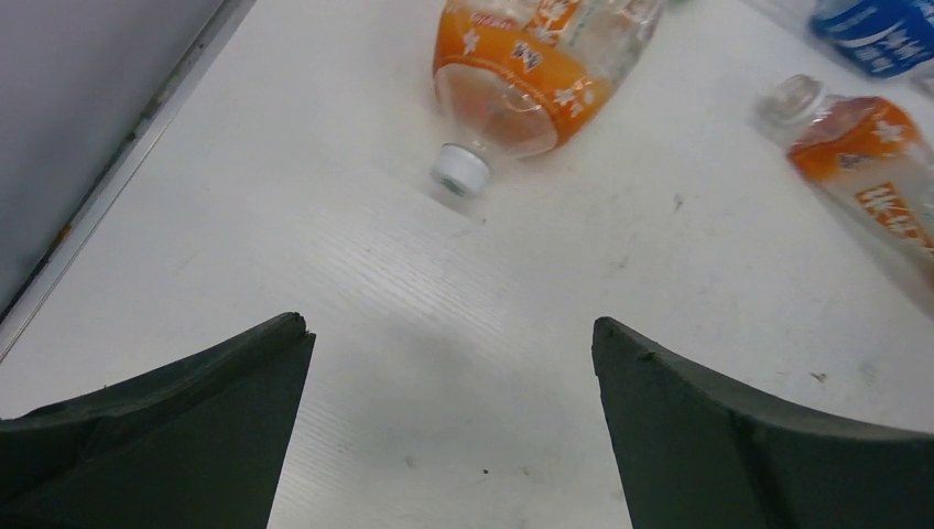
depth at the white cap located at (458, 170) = 9.9 inches.
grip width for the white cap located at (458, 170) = 1.1 inches.
